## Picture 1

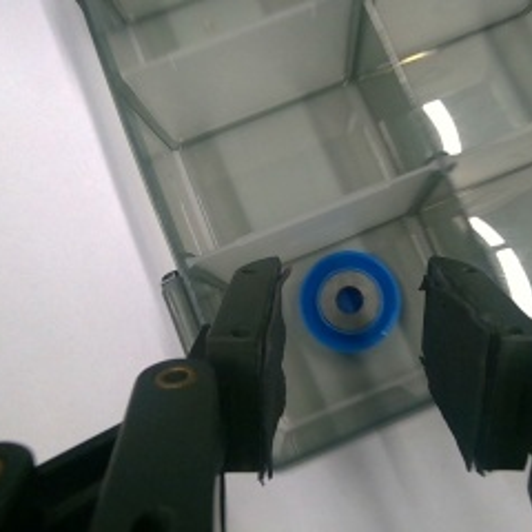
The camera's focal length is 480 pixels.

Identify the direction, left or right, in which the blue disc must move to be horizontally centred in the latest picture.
Left
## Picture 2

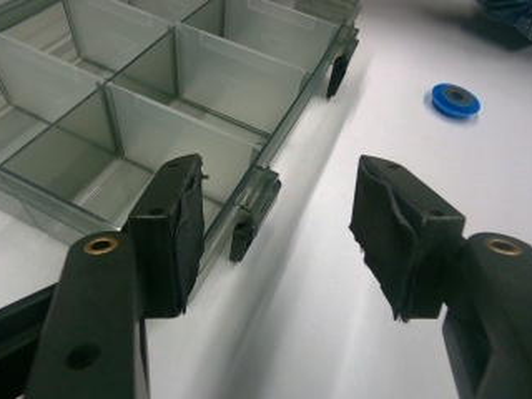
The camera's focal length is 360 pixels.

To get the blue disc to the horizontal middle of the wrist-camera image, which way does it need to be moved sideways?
Left
